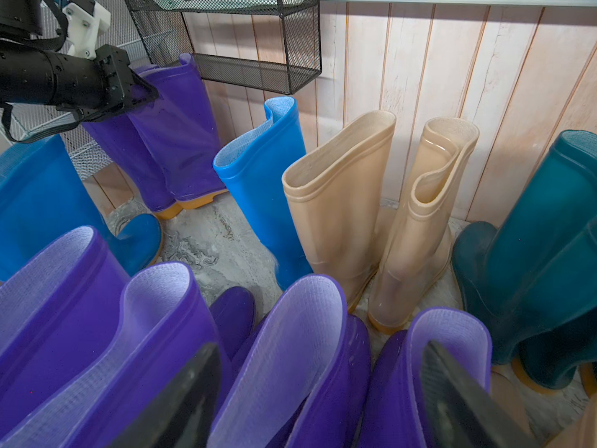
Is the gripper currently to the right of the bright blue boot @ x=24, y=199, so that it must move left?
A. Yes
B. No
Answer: A
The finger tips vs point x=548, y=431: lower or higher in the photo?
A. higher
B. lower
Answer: A
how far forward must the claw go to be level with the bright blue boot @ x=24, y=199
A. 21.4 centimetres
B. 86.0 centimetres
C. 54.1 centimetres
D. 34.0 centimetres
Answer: A
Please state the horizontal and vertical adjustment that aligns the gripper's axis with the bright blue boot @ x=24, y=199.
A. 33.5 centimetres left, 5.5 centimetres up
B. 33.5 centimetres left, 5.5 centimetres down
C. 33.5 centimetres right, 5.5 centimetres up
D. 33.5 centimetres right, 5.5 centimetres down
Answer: B
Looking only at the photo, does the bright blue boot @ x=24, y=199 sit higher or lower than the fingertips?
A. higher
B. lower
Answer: A
